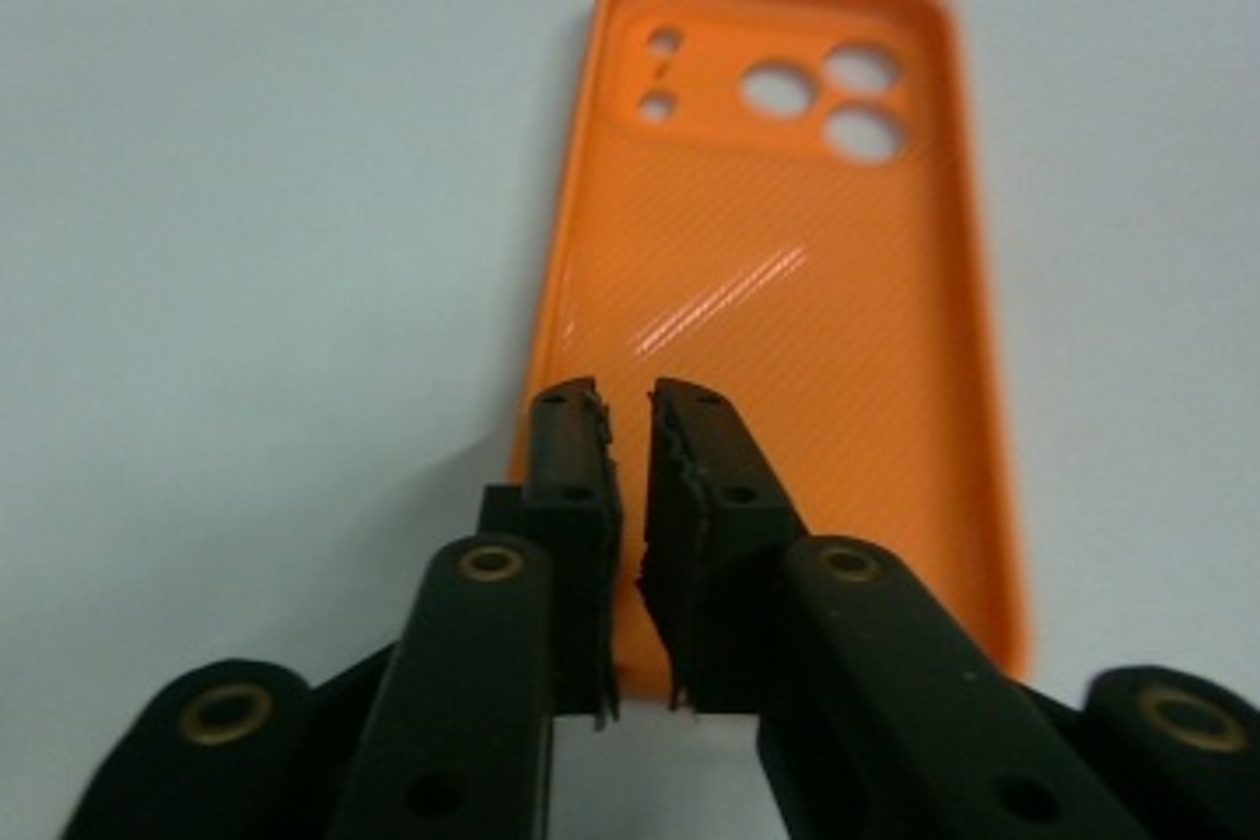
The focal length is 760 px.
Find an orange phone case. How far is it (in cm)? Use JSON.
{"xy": [768, 264], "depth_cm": 14.0}
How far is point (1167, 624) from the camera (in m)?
0.113
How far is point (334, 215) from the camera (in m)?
0.144
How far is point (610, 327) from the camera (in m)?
0.132
